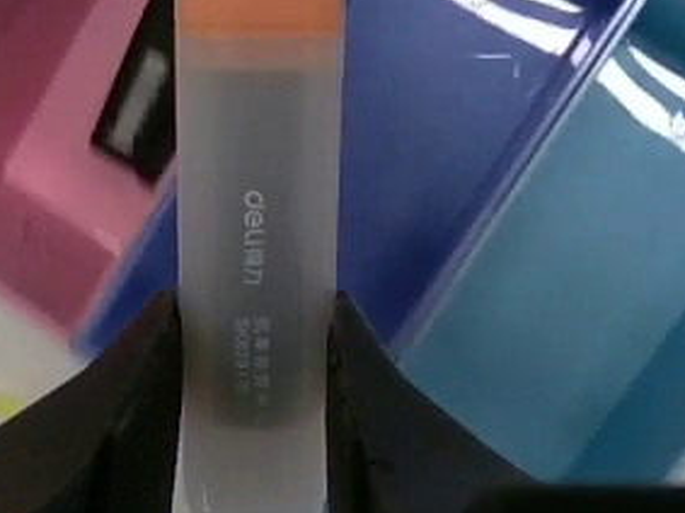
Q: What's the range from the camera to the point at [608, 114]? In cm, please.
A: 29.5 cm
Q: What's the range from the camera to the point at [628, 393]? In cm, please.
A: 30.5 cm
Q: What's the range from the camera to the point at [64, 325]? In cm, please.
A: 25.7 cm
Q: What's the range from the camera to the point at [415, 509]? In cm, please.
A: 7.1 cm
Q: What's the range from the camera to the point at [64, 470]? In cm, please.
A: 8.1 cm
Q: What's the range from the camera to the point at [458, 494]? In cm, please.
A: 7.6 cm
